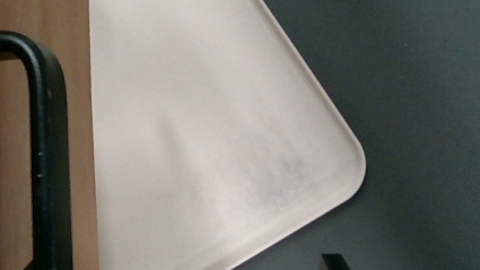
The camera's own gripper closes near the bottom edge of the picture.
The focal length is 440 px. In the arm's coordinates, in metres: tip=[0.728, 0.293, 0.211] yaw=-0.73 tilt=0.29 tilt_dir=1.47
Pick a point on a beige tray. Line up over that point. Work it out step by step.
Beige tray: pixel (198, 101)
Where the gripper would land: (250, 201)
Gap right in the picture ≈ -0.045 m
Gap up in the picture ≈ 0.089 m
Picture right, in the arm's axes = (cos(yaw), sin(yaw)) = (cos(-0.73), sin(-0.73)) = (0.745, -0.667)
Picture up, in the arm's axes = (-sin(yaw), cos(yaw)) = (0.667, 0.745)
Move = gap right × picture right + gap up × picture up = -0.045 × (0.745, -0.667) + 0.089 × (0.667, 0.745) = (0.026, 0.096) m
Goal = tip + move = (0.728, 0.293) + (0.026, 0.096) = (0.754, 0.389) m
Distance to move = √(0.026² + 0.096²) = 0.099 m
Lined up before moving (within 0.02 m)? 0.099 ≥ 0.02, so no
